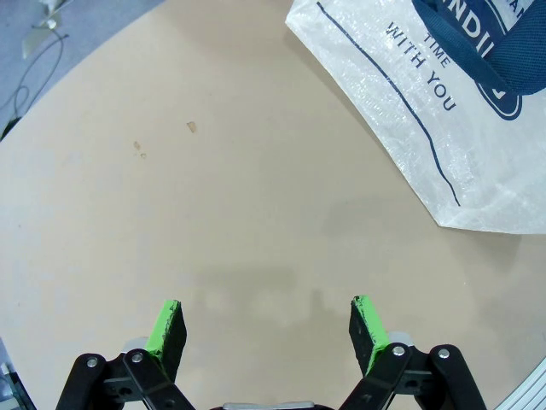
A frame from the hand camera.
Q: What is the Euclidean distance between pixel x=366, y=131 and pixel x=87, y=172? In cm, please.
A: 26.5 centimeters
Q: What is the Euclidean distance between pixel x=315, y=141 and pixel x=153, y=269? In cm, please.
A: 17.8 centimeters
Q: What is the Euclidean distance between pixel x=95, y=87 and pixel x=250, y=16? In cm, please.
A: 18.1 centimeters
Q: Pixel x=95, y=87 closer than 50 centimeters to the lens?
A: Yes
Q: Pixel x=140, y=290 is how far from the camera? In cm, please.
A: 25.0 centimeters
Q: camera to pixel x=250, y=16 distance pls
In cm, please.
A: 27.9 centimeters
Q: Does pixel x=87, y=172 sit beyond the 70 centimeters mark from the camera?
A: No
